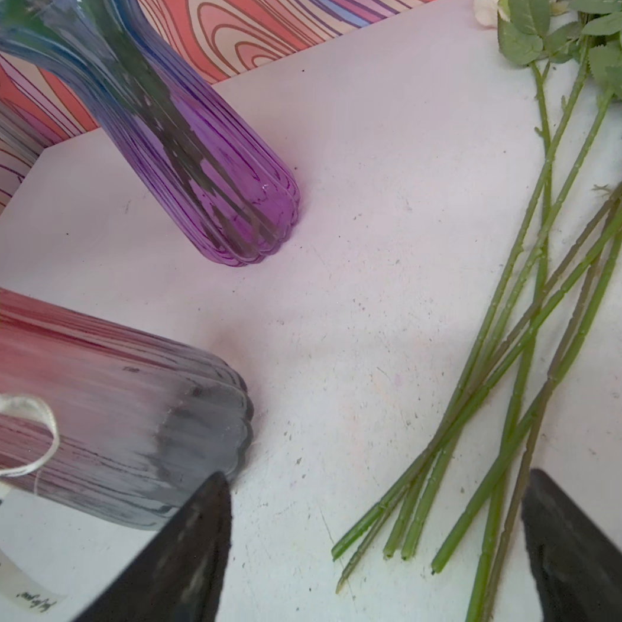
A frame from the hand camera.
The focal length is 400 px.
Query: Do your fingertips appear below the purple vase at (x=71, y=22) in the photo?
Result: yes
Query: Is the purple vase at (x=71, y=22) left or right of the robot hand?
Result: left
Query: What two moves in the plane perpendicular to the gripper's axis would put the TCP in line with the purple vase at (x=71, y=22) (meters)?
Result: left: 0.152 meters, up: 0.101 meters
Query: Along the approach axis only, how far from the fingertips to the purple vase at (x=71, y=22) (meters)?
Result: 0.177 meters
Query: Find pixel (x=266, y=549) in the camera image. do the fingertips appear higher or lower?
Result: higher
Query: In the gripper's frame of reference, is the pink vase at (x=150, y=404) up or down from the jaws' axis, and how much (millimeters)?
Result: down: 64 millimeters
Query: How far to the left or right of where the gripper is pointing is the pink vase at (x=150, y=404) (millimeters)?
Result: left: 111 millimeters
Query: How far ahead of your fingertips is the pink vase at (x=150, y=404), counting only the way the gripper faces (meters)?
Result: 0.093 meters
